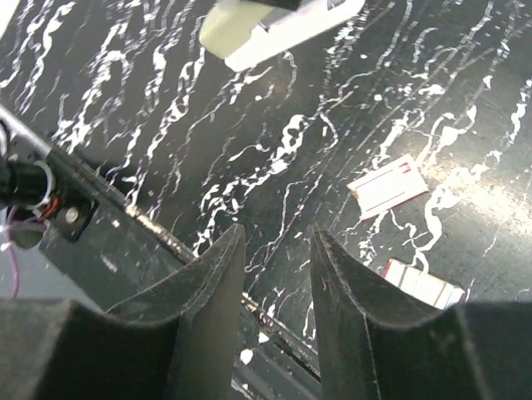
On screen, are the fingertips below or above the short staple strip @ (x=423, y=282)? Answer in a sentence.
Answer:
In the photo, the fingertips are above the short staple strip @ (x=423, y=282).
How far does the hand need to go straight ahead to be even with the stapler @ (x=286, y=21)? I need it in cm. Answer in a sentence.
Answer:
Looking down the gripper's axis, the fingertips are behind the stapler @ (x=286, y=21) by 13.7 cm.
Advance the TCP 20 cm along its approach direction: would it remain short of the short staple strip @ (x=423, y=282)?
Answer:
No.
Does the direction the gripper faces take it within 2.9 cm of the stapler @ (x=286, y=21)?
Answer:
Yes.
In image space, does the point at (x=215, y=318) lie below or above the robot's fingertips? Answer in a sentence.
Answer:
The point at (x=215, y=318) appears below the robot's fingertips in the 2D image.
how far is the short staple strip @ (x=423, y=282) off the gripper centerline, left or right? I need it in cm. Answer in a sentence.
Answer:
Laterally, the short staple strip @ (x=423, y=282) lies away from the gripper tips by 13.6 cm right.
